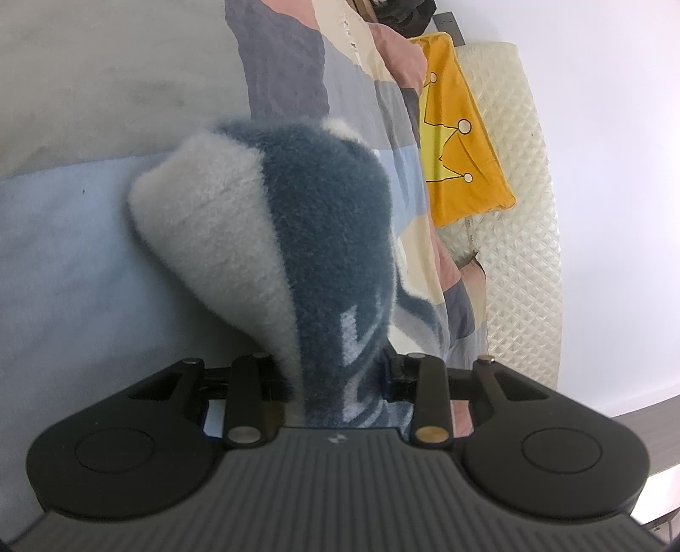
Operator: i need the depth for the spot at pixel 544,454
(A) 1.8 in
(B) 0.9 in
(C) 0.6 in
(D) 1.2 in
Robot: (A) 1.8 in
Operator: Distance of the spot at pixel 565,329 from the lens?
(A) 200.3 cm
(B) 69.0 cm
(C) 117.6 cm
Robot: (C) 117.6 cm
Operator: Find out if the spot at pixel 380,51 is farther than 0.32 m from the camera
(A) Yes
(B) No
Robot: (A) Yes
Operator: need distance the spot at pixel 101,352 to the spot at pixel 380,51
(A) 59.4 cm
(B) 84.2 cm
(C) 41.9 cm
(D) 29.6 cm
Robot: (B) 84.2 cm
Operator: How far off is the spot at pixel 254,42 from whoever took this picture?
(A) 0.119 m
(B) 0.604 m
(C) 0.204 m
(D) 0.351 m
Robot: (C) 0.204 m
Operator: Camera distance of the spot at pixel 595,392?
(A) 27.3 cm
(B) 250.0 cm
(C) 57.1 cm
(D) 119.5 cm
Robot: (D) 119.5 cm
